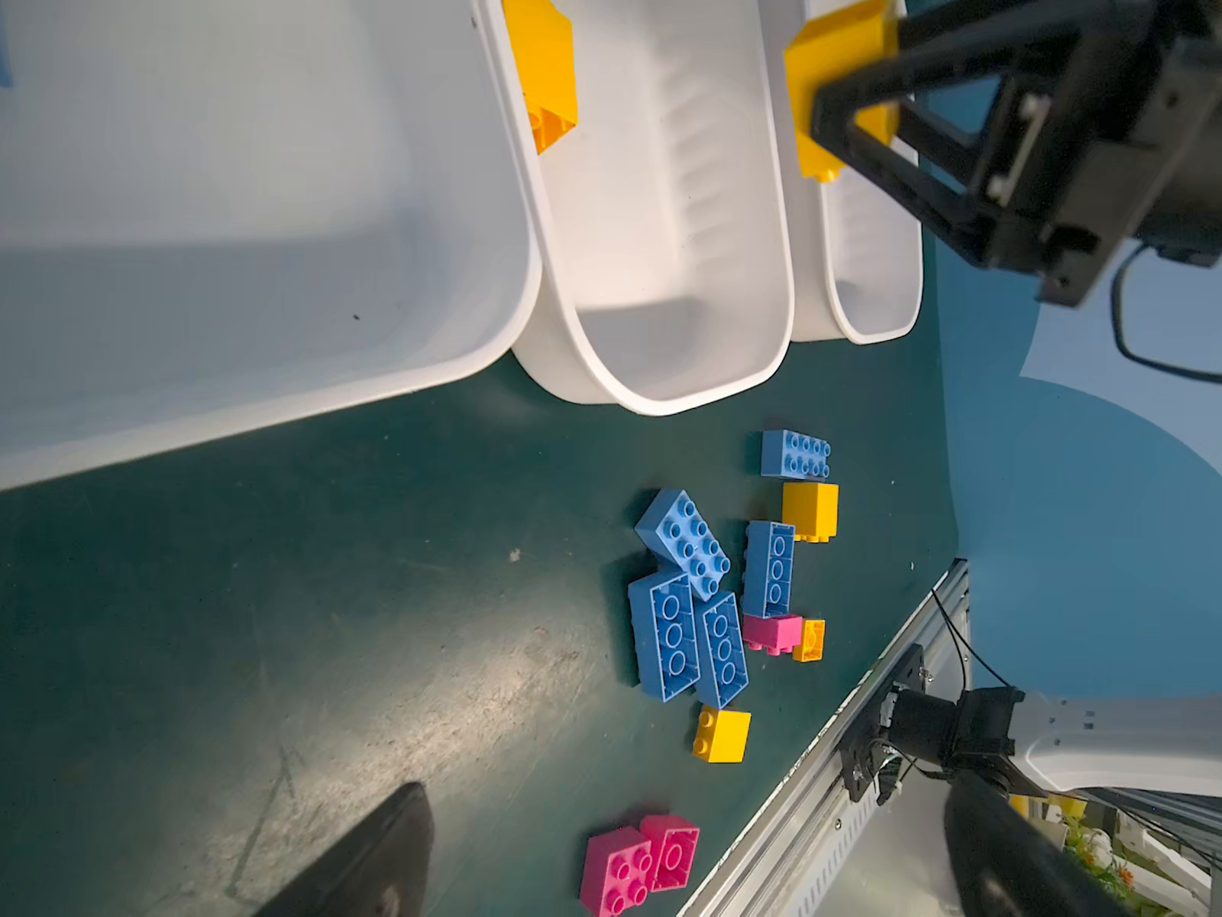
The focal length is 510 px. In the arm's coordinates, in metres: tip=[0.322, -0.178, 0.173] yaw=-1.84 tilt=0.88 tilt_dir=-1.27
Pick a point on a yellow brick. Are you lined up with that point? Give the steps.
Yellow brick: pixel (719, 746)
Going straight down, the gripper lands at: (390, 627)
Offset right in the picture ≈ 0.192 m
Offset up in the picture ≈ -0.111 m
Picture right, in the arm's axes = (cos(yaw), sin(yaw)) = (cos(-1.84), sin(-1.84)) = (-0.266, -0.964)
Picture up, in the arm's axes = (-sin(yaw), cos(yaw)) = (0.964, -0.266)
Move = offset right × picture right + offset up × picture up = 0.192 × (-0.266, -0.964) + (-0.111) × (0.964, -0.266) = (-0.158, -0.156) m
New position = tip + move = (0.322, -0.178) + (-0.158, -0.156) = (0.164, -0.334) m
Distance to move = √((-0.158)² + (-0.156)²) = 0.222 m
Lined up (within 0.02 m)? 0.222 ≥ 0.02, so no
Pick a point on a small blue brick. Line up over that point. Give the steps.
Small blue brick: pixel (663, 622)
Going straight down, the gripper lands at: (390, 627)
Offset right in the picture ≈ 0.135 m
Offset up in the picture ≈ -0.022 m
Picture right, in the arm's axes = (cos(yaw), sin(yaw)) = (cos(-1.84), sin(-1.84)) = (-0.266, -0.964)
Picture up, in the arm's axes = (-sin(yaw), cos(yaw)) = (0.964, -0.266)
Move = offset right × picture right + offset up × picture up = 0.135 × (-0.266, -0.964) + (-0.022) × (0.964, -0.266) = (-0.057, -0.124) m
New position = tip + move = (0.322, -0.178) + (-0.057, -0.124) = (0.265, -0.302) m
Distance to move = √((-0.057)² + (-0.124)²) = 0.136 m
Lined up to begin with (within 0.02 m)? 0.136 ≥ 0.02, so no
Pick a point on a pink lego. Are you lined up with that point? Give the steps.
Pink lego: pixel (617, 854)
Going straight down, the gripper lands at: (390, 627)
Offset right in the picture ≈ 0.103 m
Offset up in the picture ≈ -0.132 m
Picture right, in the arm's axes = (cos(yaw), sin(yaw)) = (cos(-1.84), sin(-1.84)) = (-0.266, -0.964)
Picture up, in the arm's axes = (-sin(yaw), cos(yaw)) = (0.964, -0.266)
Move = offset right × picture right + offset up × picture up = 0.103 × (-0.266, -0.964) + (-0.132) × (0.964, -0.266) = (-0.155, -0.064) m
New position = tip + move = (0.322, -0.178) + (-0.155, -0.064) = (0.167, -0.242) m
Distance to move = √((-0.155)² + (-0.064)²) = 0.168 m
Lined up (within 0.02 m)? 0.168 ≥ 0.02, so no
